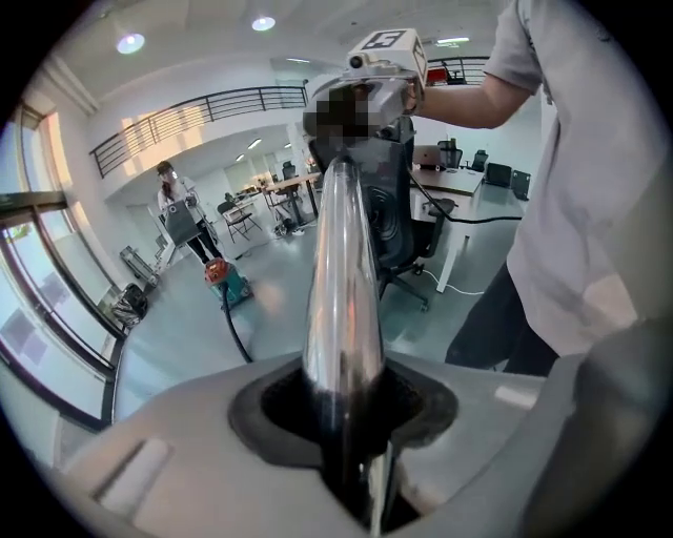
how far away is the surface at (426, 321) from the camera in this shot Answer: 950 millimetres
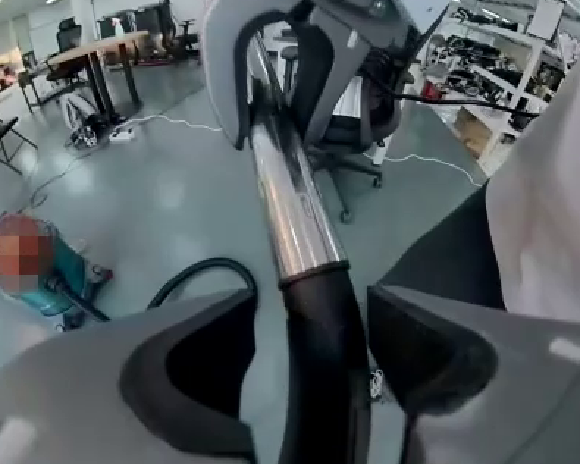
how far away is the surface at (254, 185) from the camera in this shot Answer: 1277 millimetres
